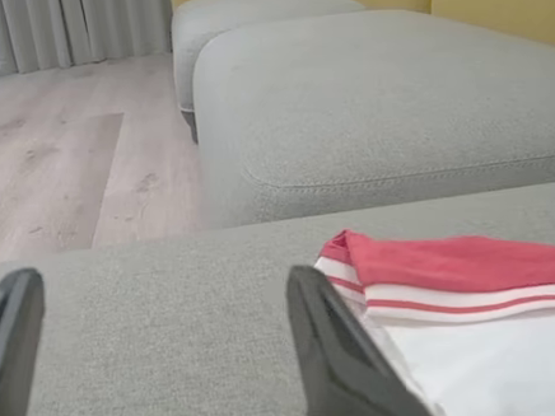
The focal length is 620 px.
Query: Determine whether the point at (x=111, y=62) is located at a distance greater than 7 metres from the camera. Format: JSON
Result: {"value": false}
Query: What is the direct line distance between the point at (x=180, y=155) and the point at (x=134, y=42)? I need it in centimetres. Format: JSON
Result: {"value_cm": 196.2}
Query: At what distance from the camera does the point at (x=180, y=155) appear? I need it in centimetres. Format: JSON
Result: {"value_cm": 182.0}
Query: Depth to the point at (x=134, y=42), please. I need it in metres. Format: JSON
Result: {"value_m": 3.530}
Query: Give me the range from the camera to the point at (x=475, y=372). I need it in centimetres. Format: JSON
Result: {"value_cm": 24.8}
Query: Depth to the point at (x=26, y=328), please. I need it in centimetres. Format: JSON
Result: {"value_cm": 8.2}
